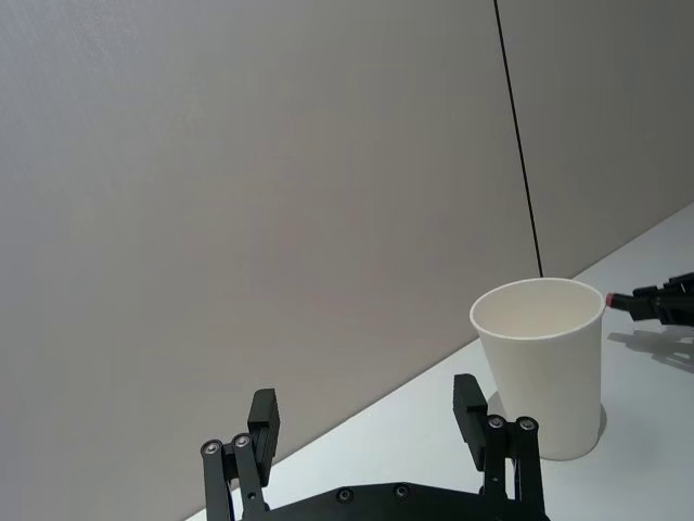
What's the range from the camera to the surface at [98, 429]? Roughly is fine.
=> Roughly 0.31 m.
Is distance camera to the surface at [233, 149] smaller than 0.5 m? Answer yes or no.
=> Yes.
What depth does the camera see the surface at [511, 157] at? Roughly is fine.
=> Roughly 0.47 m.
Find the depth of the surface at [294, 340]. Roughly is fine.
=> About 0.38 m from the camera.
What's the distance from my viewpoint to the surface at [141, 398]? Roughly is fine.
=> I'd say 0.32 m.
what depth is the surface at [222, 189] at
Roughly is fine.
=> About 0.34 m from the camera.
What's the distance from my viewpoint to the surface at [574, 218]? Roughly is fine.
=> It's roughly 0.54 m from the lens.
